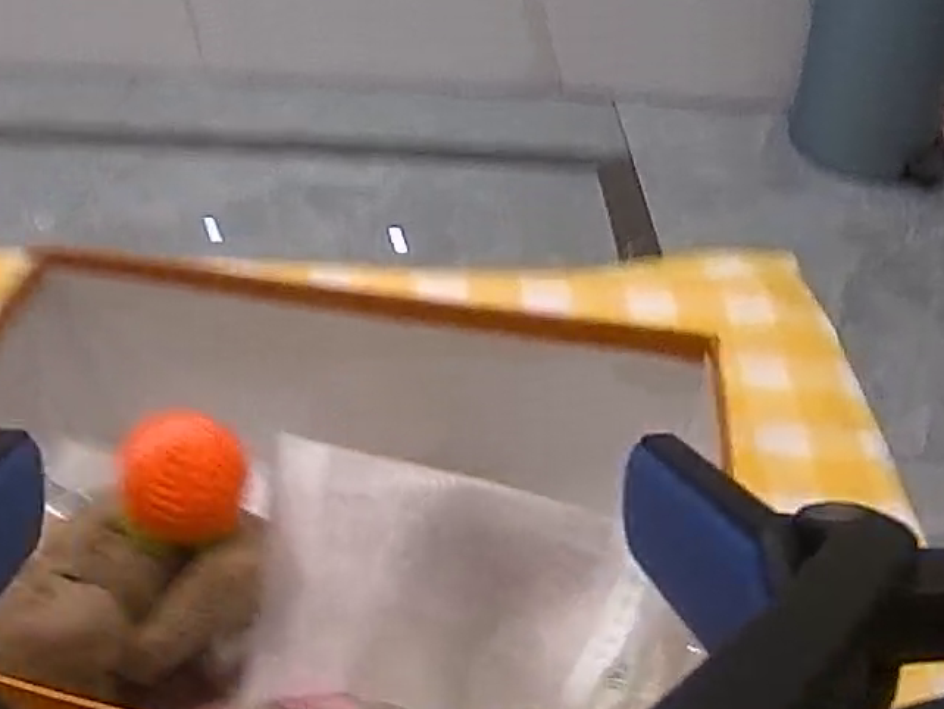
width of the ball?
0.039 metres
